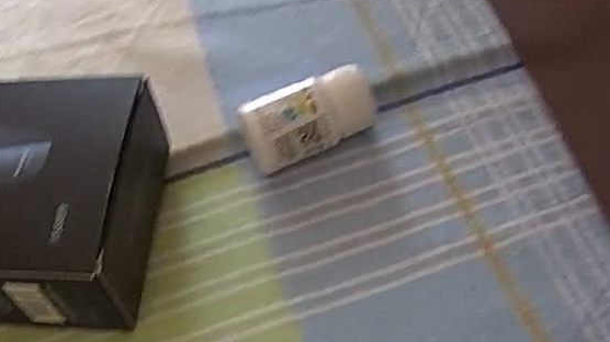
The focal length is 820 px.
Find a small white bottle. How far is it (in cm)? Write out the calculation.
Pixel: (291, 124)
Opposite edges: (247, 143), (370, 90)
Size in pixels = √((370 − 247)² + (143 − 90)²) = 134 px
True size ≈ 4.9 cm
Distance from the camera = focal length × true size ÷ size in pixels = 820 × 4.9 ÷ 134 = 30.0 cm
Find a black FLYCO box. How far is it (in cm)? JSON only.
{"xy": [4, 203], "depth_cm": 24.2}
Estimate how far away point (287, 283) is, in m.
0.276
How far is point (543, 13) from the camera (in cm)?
28.4
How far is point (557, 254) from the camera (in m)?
0.278
